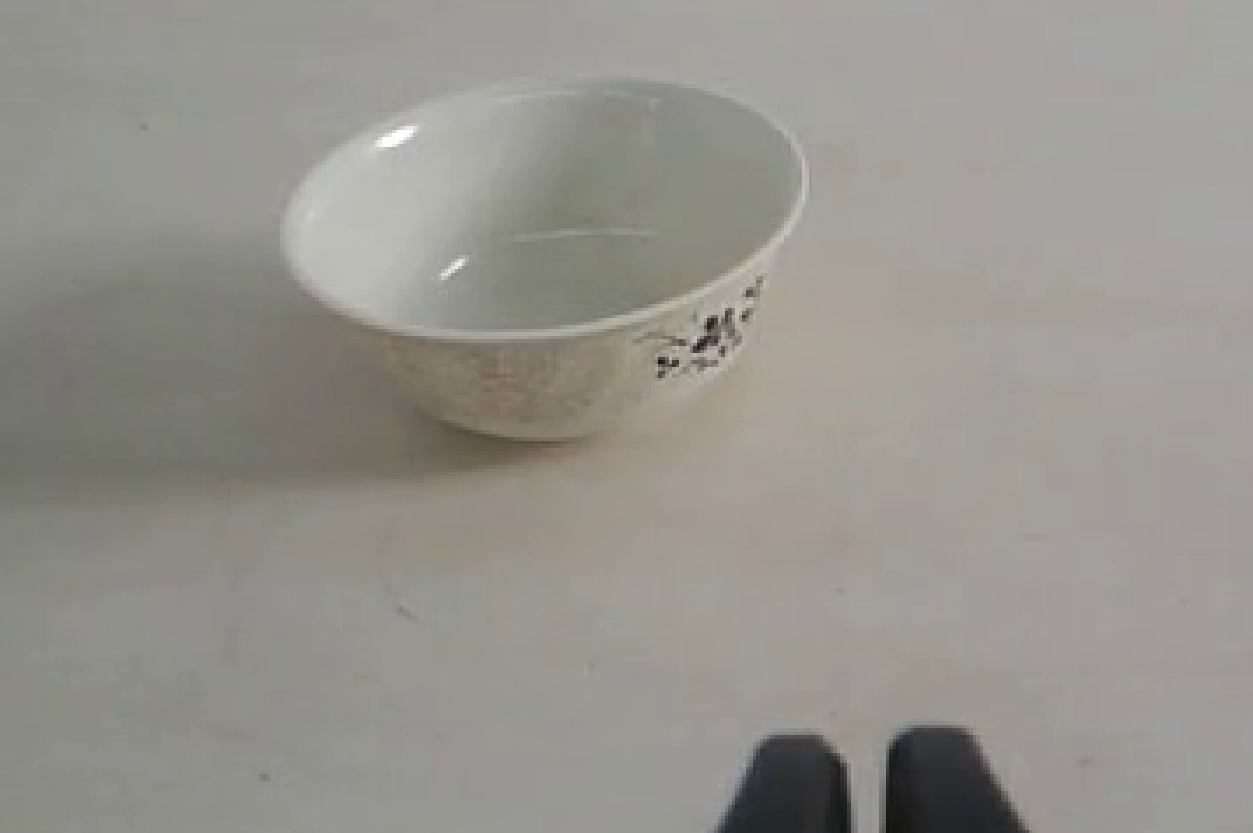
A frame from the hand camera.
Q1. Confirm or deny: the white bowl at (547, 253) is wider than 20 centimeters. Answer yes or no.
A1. No.

